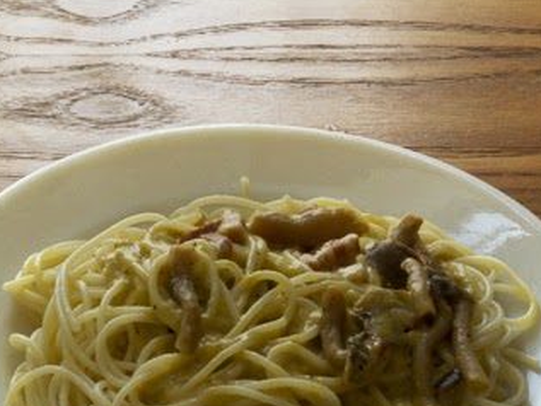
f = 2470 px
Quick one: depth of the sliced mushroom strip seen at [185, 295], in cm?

Roughly 83 centimeters.

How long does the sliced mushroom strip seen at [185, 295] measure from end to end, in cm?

About 4 centimeters.

